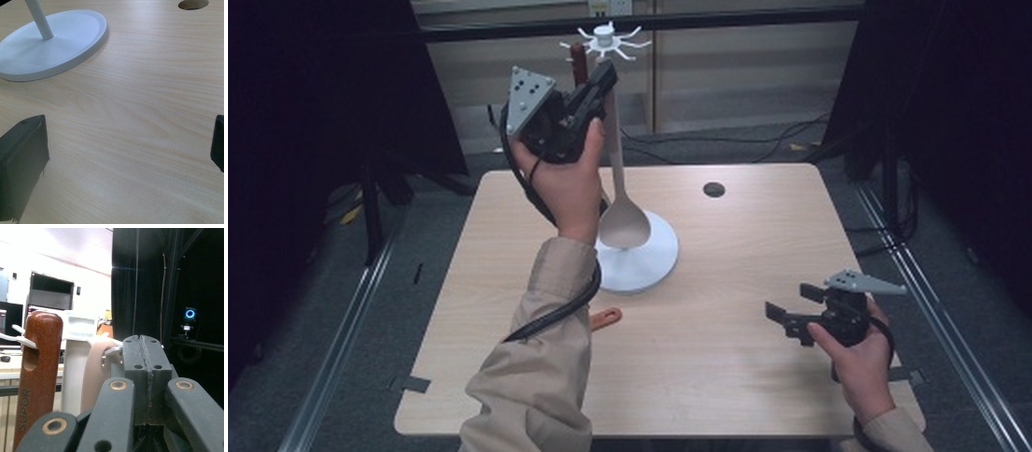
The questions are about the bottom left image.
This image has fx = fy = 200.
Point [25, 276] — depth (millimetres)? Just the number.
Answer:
3722
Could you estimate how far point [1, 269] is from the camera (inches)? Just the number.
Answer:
139.8
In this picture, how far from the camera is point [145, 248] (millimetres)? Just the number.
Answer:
1318
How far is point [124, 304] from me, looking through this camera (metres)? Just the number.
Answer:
1.491
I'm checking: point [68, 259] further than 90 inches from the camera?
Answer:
yes
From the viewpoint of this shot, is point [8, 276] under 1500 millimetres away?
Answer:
no
